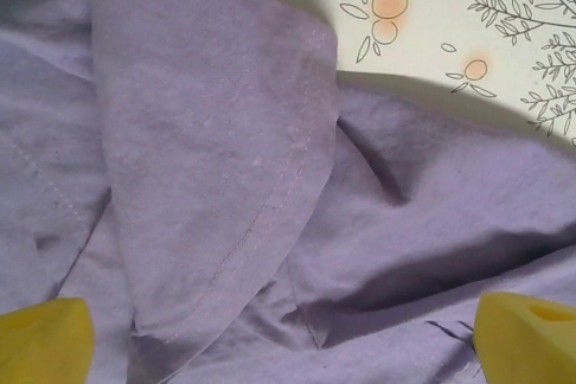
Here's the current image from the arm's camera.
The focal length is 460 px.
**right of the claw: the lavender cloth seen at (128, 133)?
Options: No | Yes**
No

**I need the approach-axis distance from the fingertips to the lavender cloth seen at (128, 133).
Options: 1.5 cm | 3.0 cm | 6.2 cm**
6.2 cm

